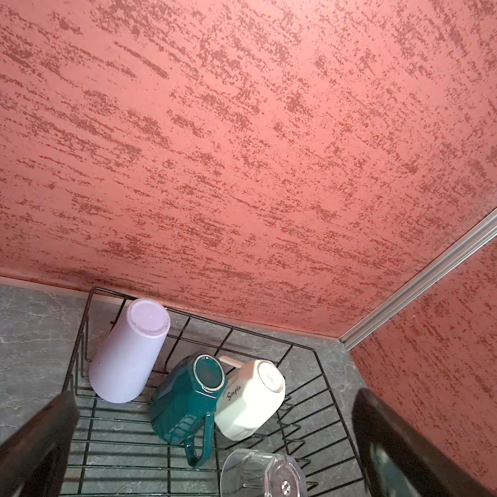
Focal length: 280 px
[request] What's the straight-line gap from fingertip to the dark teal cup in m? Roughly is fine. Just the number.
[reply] 0.29
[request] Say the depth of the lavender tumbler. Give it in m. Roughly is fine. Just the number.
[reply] 0.34
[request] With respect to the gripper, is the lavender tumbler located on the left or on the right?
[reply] left
